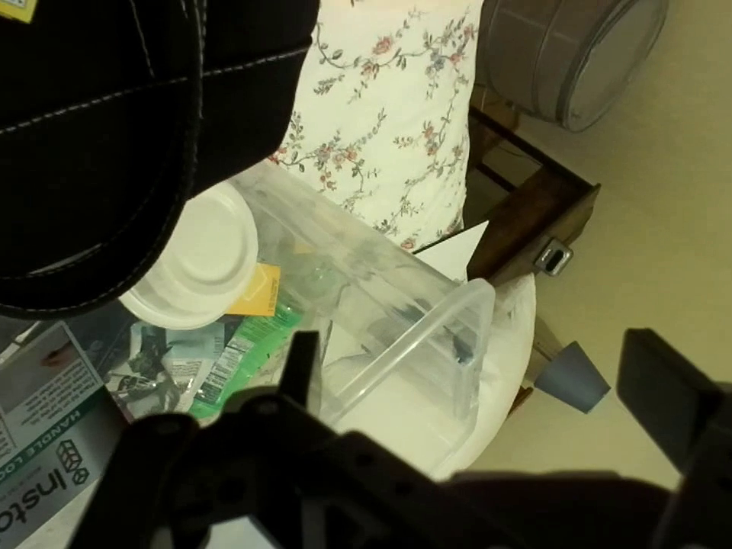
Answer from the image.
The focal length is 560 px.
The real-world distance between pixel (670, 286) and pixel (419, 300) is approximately 2.07 m.
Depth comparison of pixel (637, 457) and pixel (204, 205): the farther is pixel (637, 457).
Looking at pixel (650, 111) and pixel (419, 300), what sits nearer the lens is pixel (419, 300).
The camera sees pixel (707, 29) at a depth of 1.69 m.
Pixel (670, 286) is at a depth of 2.06 m.
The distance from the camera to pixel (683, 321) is 2.00 m.
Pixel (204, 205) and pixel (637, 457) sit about 1.81 m from each other.
